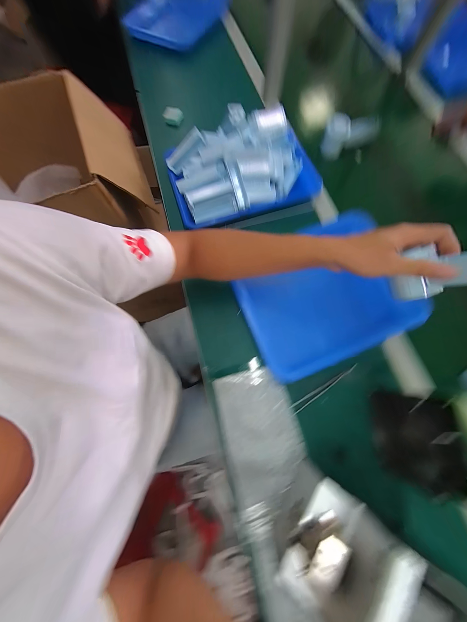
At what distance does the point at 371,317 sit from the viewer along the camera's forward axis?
1.192 ft

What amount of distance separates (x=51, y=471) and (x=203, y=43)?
1.105m

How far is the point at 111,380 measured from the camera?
0.232m

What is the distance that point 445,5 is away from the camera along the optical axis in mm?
527

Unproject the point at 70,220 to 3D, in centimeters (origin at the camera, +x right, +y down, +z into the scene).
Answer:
(-16.0, -8.9, 20.3)

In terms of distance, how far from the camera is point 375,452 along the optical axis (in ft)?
1.128

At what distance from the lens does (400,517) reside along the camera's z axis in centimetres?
29.2

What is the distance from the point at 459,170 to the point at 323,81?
1.187 m

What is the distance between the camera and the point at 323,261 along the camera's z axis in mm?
291

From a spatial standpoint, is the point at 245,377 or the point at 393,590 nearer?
the point at 393,590

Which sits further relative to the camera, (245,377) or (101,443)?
(245,377)

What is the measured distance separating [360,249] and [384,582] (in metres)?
0.346

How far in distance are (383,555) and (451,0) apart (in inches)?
45.42

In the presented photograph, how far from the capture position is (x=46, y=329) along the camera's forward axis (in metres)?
0.173

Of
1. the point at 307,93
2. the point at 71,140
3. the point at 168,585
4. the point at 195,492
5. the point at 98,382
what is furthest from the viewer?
the point at 307,93

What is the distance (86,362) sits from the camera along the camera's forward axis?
0.205 metres

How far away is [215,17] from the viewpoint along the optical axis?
659 mm

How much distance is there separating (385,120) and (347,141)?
12.09 inches

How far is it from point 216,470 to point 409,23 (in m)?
1.849

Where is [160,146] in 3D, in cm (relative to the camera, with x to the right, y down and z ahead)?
(-24.1, -54.1, 68.0)

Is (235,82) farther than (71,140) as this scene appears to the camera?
Yes

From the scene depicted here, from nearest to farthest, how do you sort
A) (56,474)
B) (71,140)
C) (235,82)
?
1. (56,474)
2. (71,140)
3. (235,82)

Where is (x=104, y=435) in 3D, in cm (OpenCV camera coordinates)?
(-13.9, 13.4, 22.2)
